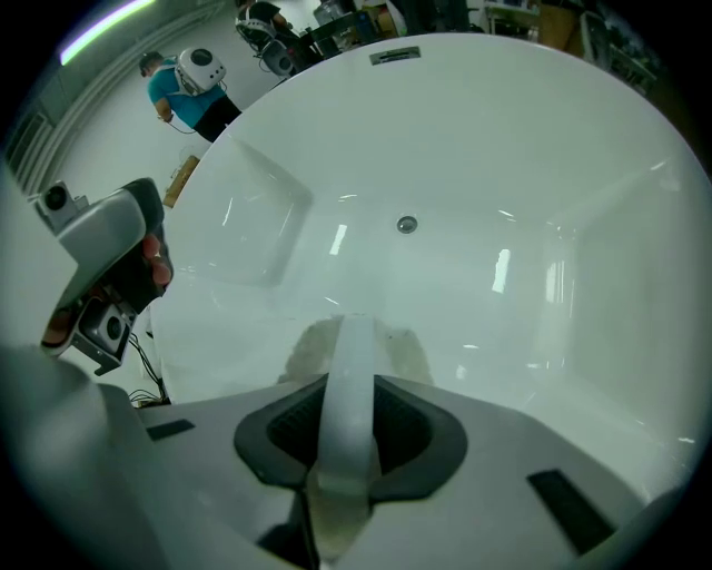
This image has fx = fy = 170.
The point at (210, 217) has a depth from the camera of 20 inches.
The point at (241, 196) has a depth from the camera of 22 inches.
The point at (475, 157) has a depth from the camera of 11 inches.
